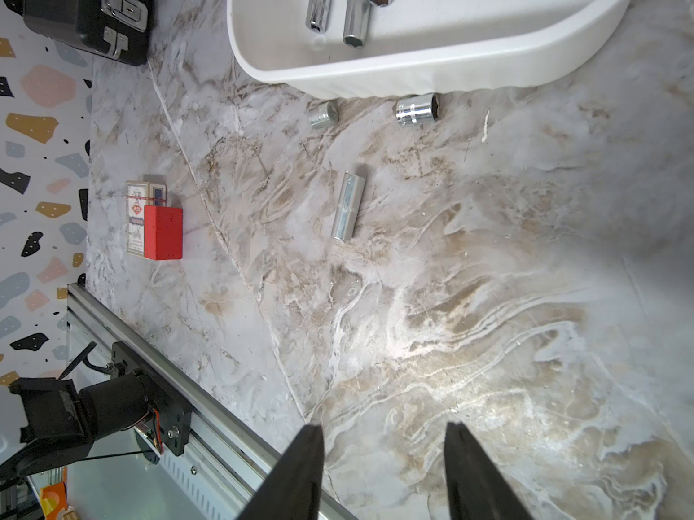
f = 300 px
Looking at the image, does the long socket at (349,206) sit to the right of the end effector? Nope
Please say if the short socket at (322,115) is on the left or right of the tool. Left
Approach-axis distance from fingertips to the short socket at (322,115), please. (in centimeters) 20.3 cm
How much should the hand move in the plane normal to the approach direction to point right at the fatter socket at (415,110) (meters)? Right: 0.019 m and up: 0.085 m
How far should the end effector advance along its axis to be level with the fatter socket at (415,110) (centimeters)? 16.4 cm
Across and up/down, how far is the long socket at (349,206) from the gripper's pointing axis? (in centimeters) Left: 3.0 cm and up: 2.3 cm
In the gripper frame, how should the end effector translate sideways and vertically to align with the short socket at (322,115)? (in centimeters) Left: 5.2 cm and up: 8.2 cm
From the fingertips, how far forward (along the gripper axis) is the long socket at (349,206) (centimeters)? 16.6 cm
